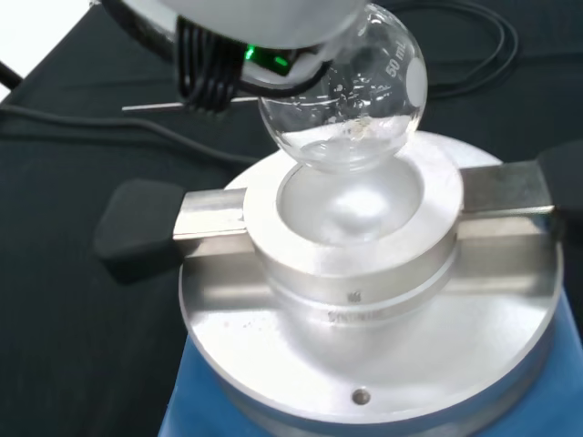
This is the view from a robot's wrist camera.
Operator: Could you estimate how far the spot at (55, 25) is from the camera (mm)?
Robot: I'd estimate 623 mm.
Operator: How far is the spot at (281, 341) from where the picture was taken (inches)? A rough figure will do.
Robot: 8 in from the camera.
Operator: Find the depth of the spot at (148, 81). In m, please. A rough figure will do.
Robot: It's roughly 0.50 m from the lens.
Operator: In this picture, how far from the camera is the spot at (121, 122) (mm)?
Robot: Maybe 461 mm.
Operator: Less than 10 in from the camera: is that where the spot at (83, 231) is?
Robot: No
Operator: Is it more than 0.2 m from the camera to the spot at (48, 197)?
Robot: Yes
